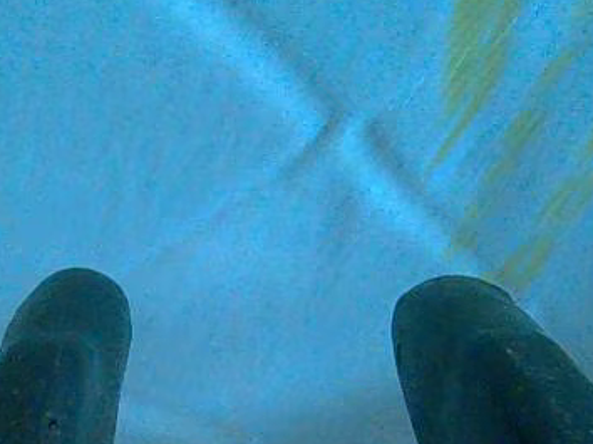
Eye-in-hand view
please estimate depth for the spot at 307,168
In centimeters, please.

16.6 centimeters.

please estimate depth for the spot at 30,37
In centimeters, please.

12.6 centimeters.

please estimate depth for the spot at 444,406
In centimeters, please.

8.5 centimeters.

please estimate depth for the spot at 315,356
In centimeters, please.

22.9 centimeters.

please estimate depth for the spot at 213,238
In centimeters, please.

17.6 centimeters.

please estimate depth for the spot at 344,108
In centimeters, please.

15.5 centimeters.

